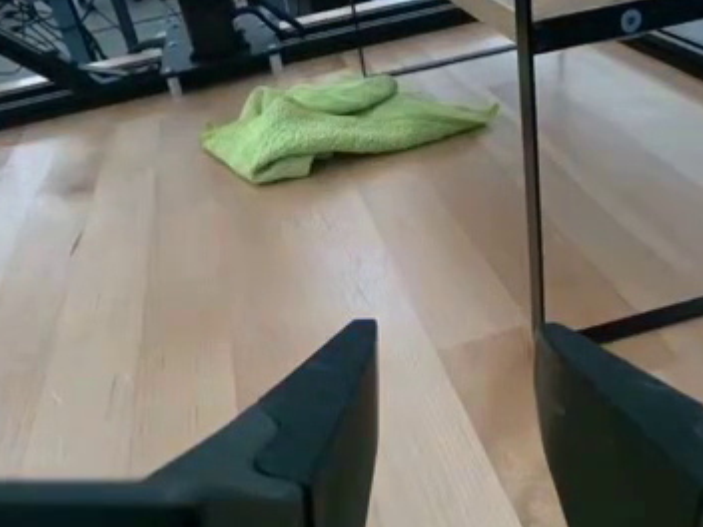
depth from camera for point (470, 366)
Round it.
I'd say 12 in.

Okay, point (320, 342) versus point (146, 272): which one's closer to the camera?
Point (320, 342), I think.

Give the depth of point (568, 194) relative to the camera. Round it.
Around 16 in.

What depth would a depth sensor at the camera report for point (636, 56)? Round it.
About 23 in.

depth from camera for point (460, 516)
Round it.
Somewhere near 9 in.

How far are point (568, 194) and point (636, 56) from each other? Round it.
Around 10 in, point to point.

